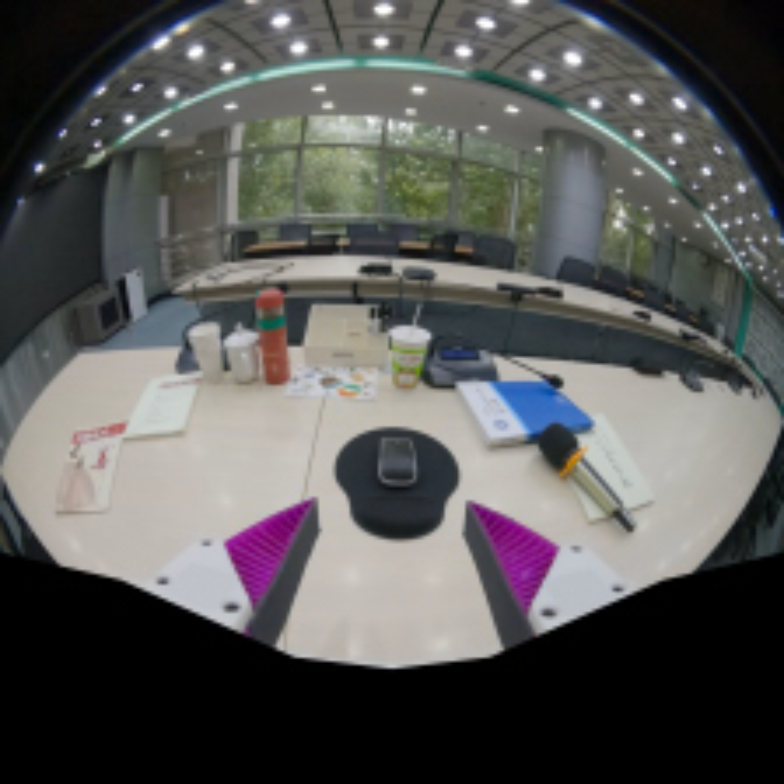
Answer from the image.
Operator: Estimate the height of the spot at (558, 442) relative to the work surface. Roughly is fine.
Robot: 6 cm.
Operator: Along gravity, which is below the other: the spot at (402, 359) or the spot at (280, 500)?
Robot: The spot at (280, 500).
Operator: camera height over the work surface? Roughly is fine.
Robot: 39 cm.
